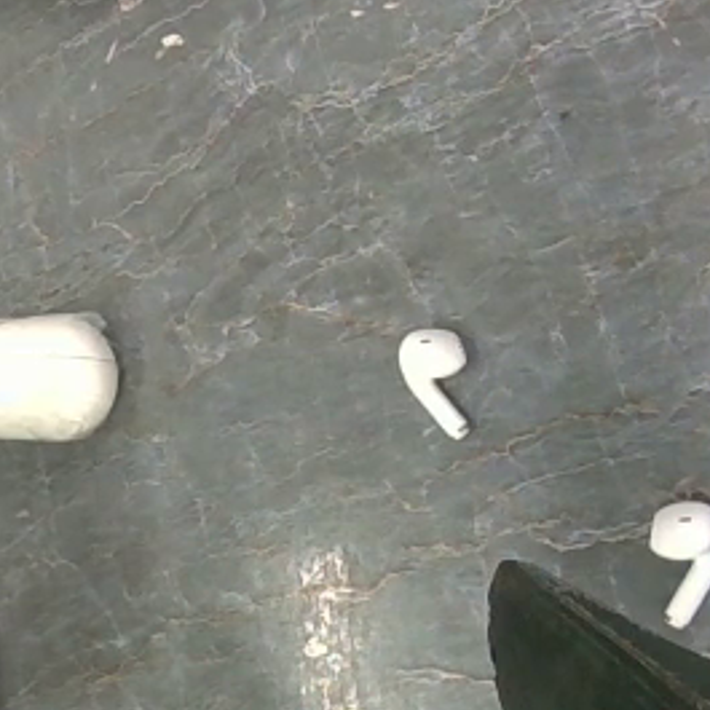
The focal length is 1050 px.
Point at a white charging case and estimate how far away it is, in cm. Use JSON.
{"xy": [14, 379], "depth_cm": 33.6}
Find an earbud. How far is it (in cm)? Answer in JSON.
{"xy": [687, 531], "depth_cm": 25.8}
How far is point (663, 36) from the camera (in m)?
0.28
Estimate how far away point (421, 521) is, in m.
0.30
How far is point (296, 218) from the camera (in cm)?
32.4
